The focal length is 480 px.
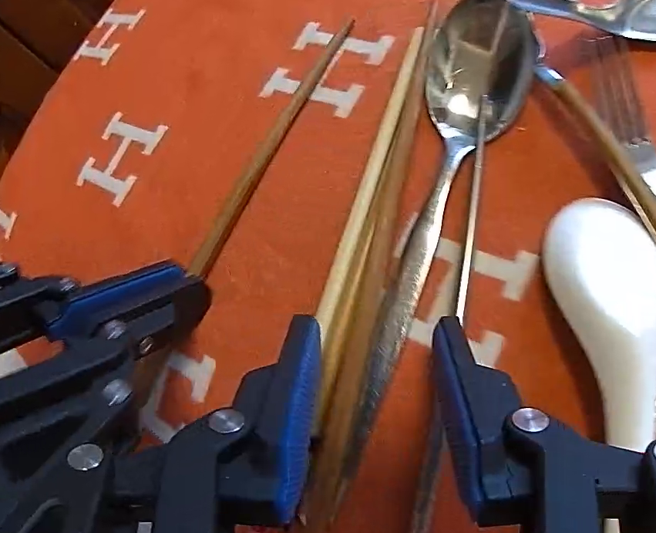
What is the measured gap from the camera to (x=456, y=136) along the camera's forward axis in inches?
6.20

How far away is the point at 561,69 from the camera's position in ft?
0.51

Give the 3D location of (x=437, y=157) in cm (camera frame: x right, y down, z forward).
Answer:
(3.9, -3.8, 16.2)

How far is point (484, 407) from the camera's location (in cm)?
8.3

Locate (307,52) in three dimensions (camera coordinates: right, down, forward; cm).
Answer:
(-1.1, -9.5, 19.6)

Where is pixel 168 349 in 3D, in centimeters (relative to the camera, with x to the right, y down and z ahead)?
(-6.3, 3.3, 17.9)

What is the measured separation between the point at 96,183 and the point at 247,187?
0.305ft

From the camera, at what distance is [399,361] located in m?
0.15

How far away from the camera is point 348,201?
0.17 m

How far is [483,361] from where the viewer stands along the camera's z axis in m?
0.14

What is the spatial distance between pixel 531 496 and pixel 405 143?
13.0cm

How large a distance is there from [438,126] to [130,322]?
125mm

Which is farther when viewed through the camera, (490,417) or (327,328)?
(327,328)

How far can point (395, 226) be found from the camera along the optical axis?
16.1cm

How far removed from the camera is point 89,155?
8.99 inches

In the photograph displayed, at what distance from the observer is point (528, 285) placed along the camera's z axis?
0.462ft

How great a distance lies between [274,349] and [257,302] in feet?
0.06

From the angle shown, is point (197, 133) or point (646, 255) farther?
point (197, 133)

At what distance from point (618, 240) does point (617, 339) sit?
3.1 centimetres

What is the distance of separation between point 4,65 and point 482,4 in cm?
37.7

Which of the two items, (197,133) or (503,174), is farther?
(197,133)

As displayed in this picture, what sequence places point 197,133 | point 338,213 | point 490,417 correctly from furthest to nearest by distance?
point 197,133
point 338,213
point 490,417

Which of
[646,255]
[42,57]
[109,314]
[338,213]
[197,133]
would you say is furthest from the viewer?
[42,57]
